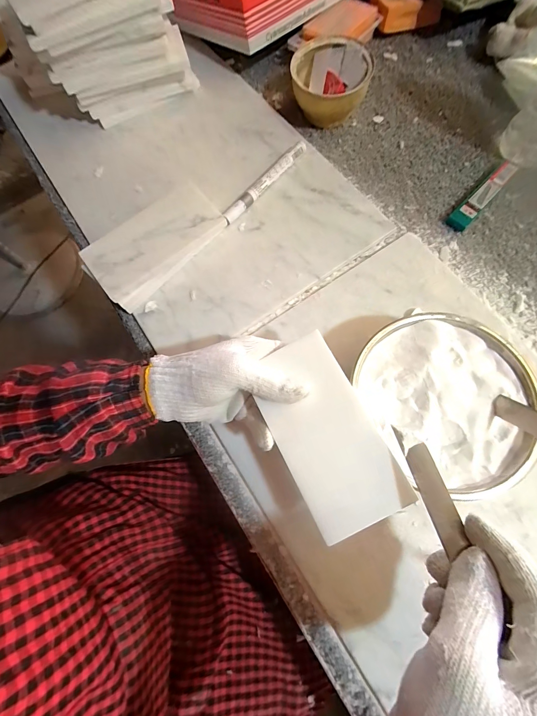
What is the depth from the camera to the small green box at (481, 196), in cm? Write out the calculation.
Edges: (510, 163), (450, 228)
Physical span parallel to the image plane ~ 10.5 cm
Span in the image = sqrt((510 - 450)**2 + (228 - 163)**2) = 88 px
Focal length ~ 310 px
Distance = focal length * physical span / span in the image = 310 * 10.5 / 88 = 37.0 cm
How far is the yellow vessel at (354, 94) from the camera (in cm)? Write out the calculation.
Edges: (331, 37), (331, 127)
Physical span parallel to the image plane ~ 11.6 cm
Span in the image = 127 - 37 = 90 px
Distance = focal length * physical span / span in the image = 310 * 11.6 / 90 = 40.0 cm
